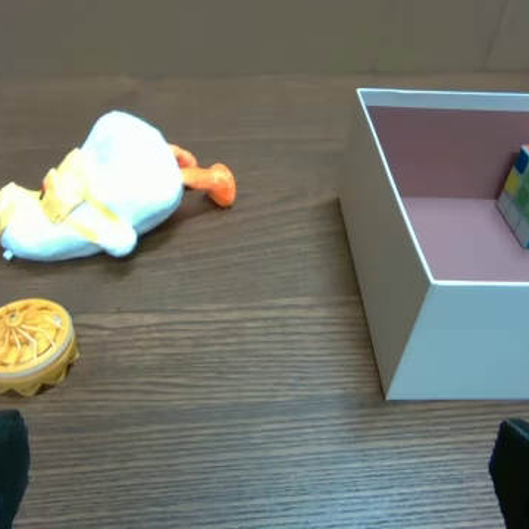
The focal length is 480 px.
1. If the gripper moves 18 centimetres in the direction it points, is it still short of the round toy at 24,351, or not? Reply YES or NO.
NO
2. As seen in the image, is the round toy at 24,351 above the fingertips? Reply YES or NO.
YES
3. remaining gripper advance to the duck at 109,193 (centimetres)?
~22.1 centimetres
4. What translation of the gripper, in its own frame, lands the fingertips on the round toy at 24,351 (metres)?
left by 0.123 metres / down by 0.075 metres / forward by 0.129 metres
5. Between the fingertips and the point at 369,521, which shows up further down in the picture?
the point at 369,521
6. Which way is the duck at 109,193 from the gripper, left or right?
left
